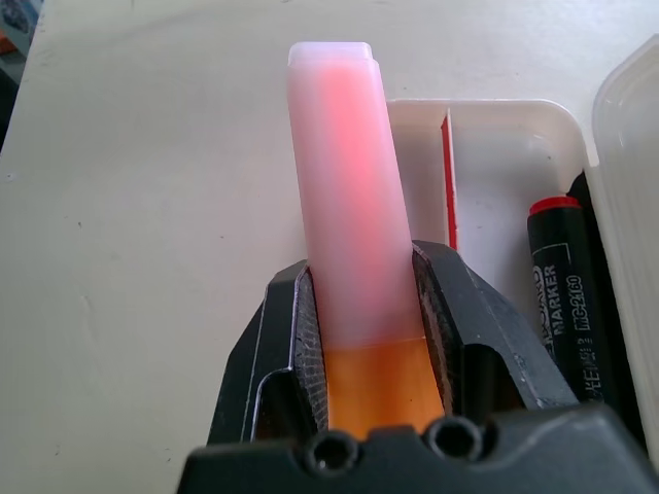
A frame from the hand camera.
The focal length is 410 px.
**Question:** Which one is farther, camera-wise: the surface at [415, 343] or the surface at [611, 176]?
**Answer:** Probably the surface at [611, 176].

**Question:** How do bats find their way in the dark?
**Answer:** Many bats use echolocation, making sounds and listening for the echoes.

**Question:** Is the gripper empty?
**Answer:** No, it is holding a pink and orange object.

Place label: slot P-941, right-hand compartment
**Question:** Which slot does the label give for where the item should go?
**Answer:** The label gives slot P-941.

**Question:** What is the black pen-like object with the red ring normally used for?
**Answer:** Writing or drawing marks.

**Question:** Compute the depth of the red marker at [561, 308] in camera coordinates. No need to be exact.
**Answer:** That's 5 inches.

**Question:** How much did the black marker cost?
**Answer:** Can't tell from the photo.

